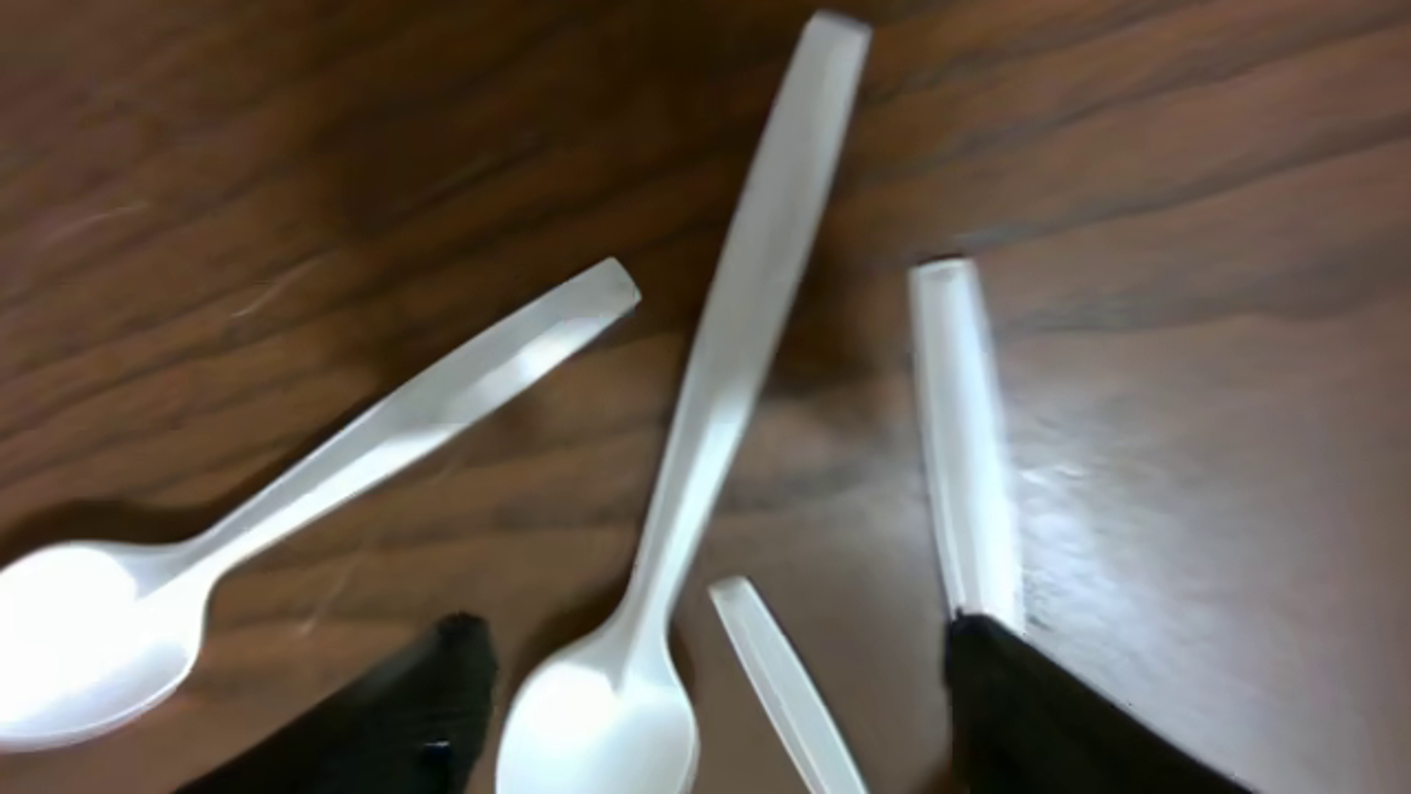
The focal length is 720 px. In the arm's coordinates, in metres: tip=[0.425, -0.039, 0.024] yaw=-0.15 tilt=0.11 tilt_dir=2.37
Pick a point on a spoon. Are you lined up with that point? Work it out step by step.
Spoon: at (100, 598)
Spot straight below the gripper: (724, 520)
Offset right in the picture ≈ -0.119 m
Offset up in the picture ≈ -0.021 m
Picture right, in the arm's axes = (cos(yaw), sin(yaw)) = (cos(-0.15), sin(-0.15)) = (0.989, -0.149)
Picture up, in the arm's axes = (-sin(yaw), cos(yaw)) = (0.149, 0.989)
Move = offset right * picture right + offset up * picture up = -0.119 * (0.989, -0.149) + (-0.021) * (0.149, 0.989) = (-0.121, -0.003) m
Goal = tip + move = (0.425, -0.039) + (-0.121, -0.003) = (0.304, -0.042) m
Length of the move = sqrt((-0.121)^2 + (-0.003)^2) = 0.121 m
Lined up (within 0.02 m)? 0.121 >= 0.02, so no
